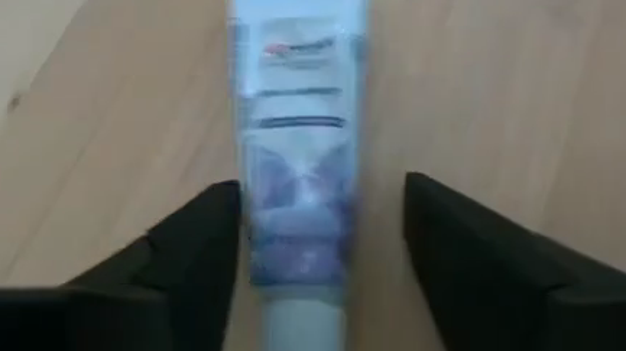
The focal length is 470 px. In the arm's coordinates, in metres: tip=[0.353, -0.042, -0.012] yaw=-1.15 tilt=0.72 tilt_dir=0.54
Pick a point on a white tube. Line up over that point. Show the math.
White tube: pixel (297, 119)
Going straight down, the gripper lands at: (320, 191)
Gap right in the image ~ -0.004 m
Gap up in the image ~ 0.011 m
Image right, in the arm's axes = (cos(yaw), sin(yaw)) = (cos(-1.15), sin(-1.15)) = (0.408, -0.913)
Image up, in the arm's axes = (-sin(yaw), cos(yaw)) = (0.913, 0.408)
Move = gap right * image right + gap up * image up = -0.004 * (0.408, -0.913) + 0.011 * (0.913, 0.408) = (0.008, 0.008) m
Goal = tip + move = (0.353, -0.042) + (0.008, 0.008) = (0.361, -0.034) m
Distance to move = sqrt(0.008**2 + 0.008**2) = 0.011 m
Lined up already (within 0.02 m)? 0.011 < 0.02, so yes
